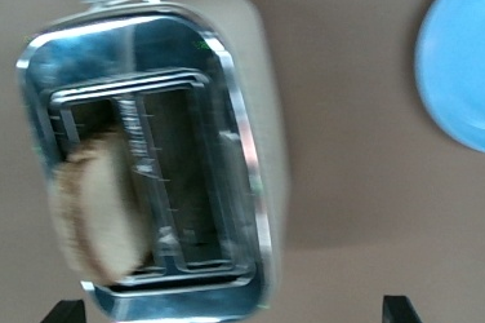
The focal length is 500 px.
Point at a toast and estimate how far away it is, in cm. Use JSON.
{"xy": [105, 211], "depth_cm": 33.3}
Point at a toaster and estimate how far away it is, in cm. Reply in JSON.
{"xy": [163, 153], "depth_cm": 34.3}
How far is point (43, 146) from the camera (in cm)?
34.4
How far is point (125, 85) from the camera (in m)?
0.33
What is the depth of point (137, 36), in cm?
31.5
